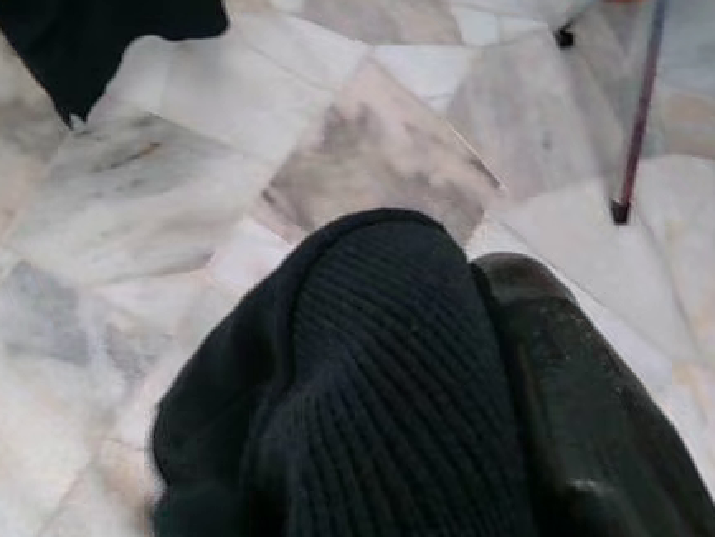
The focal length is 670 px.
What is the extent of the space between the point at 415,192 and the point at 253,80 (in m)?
0.336

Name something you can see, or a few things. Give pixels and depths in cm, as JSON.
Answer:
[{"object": "cloth", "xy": [355, 407], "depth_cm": 5.9}]

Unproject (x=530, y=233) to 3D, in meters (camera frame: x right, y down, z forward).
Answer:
(0.248, -0.049, 0.959)

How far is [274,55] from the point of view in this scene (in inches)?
44.41

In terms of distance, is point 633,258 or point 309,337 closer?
point 309,337

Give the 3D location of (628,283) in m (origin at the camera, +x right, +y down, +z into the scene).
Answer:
(0.375, 0.021, 0.924)

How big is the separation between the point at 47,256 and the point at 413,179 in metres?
0.534

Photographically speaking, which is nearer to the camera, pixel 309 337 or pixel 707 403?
pixel 309 337

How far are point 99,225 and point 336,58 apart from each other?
472 mm

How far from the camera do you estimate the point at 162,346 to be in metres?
0.864

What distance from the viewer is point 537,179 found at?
1.008m

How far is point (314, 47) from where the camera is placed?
3.736ft

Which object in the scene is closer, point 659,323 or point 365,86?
point 659,323

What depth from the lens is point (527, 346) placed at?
0.067m

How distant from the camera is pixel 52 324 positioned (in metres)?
0.877

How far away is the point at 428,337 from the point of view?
6.1 cm

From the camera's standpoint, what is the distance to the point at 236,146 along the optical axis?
102.7 centimetres

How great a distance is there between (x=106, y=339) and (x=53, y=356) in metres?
0.069
